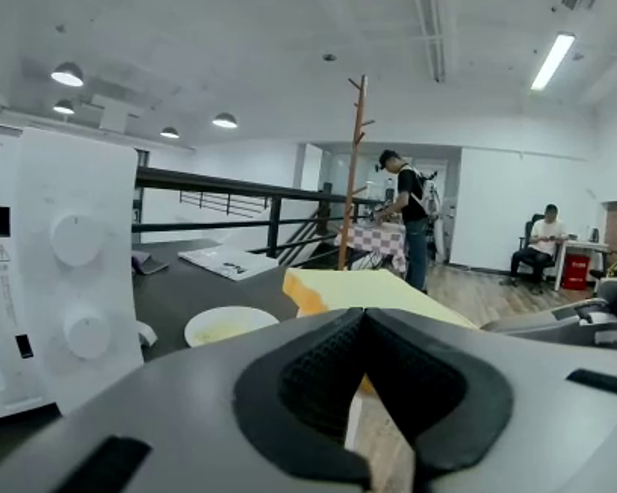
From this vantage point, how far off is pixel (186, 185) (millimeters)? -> Approx. 950 millimeters
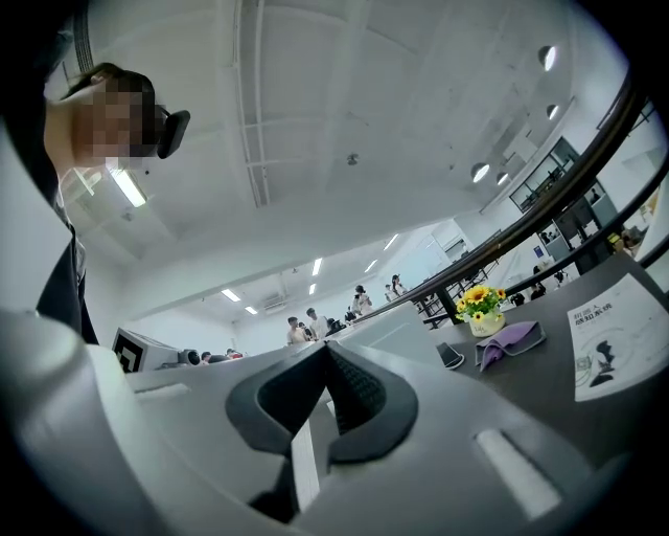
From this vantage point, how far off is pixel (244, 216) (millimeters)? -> Approx. 2460 millimeters
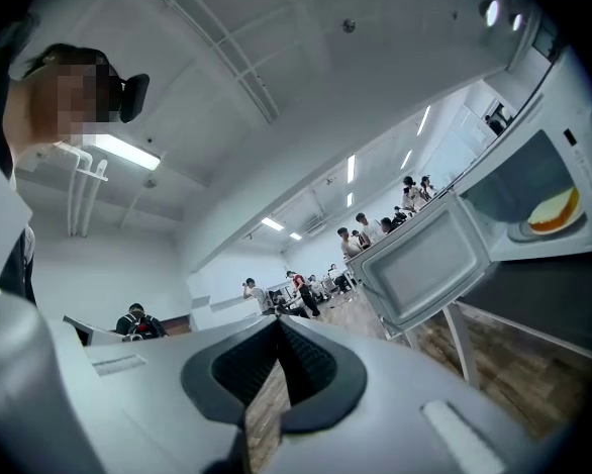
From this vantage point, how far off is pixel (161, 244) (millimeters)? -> Approx. 2278 millimeters
